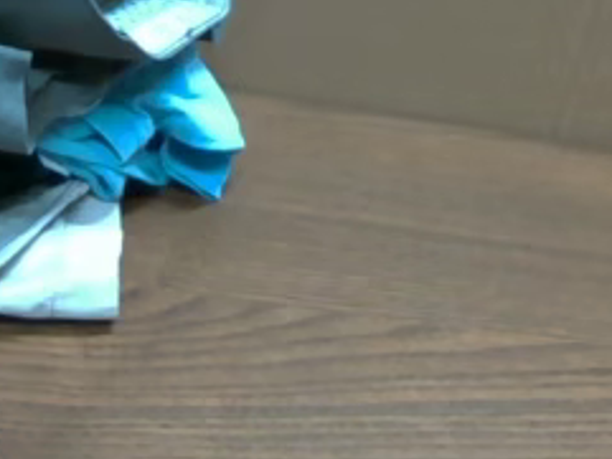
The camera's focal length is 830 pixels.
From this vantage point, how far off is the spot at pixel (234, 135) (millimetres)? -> 459 millimetres
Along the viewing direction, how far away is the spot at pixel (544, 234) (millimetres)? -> 509 millimetres
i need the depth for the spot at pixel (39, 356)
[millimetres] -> 353 millimetres
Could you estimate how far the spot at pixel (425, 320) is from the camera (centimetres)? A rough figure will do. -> 41 centimetres
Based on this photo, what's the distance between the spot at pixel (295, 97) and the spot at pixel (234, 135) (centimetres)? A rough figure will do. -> 17 centimetres
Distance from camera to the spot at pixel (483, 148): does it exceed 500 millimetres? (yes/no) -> yes
